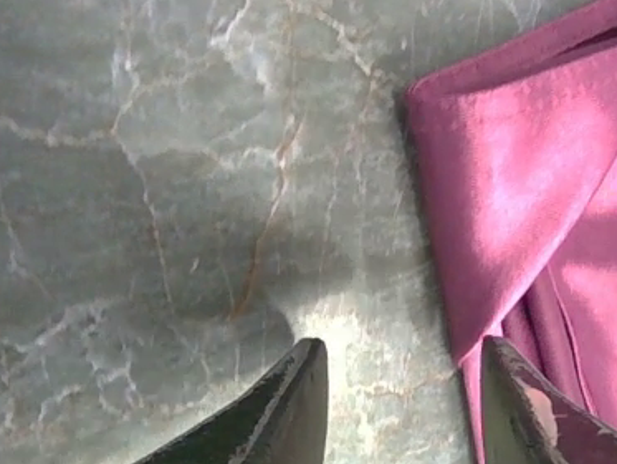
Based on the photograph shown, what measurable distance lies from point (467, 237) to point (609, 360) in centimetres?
7.3

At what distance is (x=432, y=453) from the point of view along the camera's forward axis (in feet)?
0.611

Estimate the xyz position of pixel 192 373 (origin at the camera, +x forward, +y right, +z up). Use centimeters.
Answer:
(14.3, -2.2, -2.8)

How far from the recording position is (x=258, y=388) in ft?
0.371

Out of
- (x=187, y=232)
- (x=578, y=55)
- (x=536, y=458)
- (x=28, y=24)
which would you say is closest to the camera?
(x=536, y=458)

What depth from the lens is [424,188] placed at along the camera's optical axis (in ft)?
0.517

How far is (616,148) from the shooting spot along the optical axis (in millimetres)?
164

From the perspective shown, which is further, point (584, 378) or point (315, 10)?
point (584, 378)

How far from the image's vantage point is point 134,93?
12.4 centimetres

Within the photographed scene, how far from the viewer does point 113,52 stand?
0.396 ft

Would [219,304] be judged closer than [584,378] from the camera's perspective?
Yes

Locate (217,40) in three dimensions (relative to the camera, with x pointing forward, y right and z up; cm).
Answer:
(12.9, -1.5, 3.3)

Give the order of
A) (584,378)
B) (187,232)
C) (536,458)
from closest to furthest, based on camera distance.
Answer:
(536,458) < (187,232) < (584,378)

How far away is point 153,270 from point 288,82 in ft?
0.140

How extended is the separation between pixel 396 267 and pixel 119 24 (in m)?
0.077

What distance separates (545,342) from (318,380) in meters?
0.080

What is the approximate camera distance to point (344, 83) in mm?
144

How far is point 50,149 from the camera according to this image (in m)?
0.120

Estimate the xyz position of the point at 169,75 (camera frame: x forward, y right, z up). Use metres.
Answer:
(0.126, -0.023, 0.026)

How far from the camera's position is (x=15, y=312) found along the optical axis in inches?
4.88

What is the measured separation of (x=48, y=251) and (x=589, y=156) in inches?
4.50

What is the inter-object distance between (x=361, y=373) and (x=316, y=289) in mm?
27
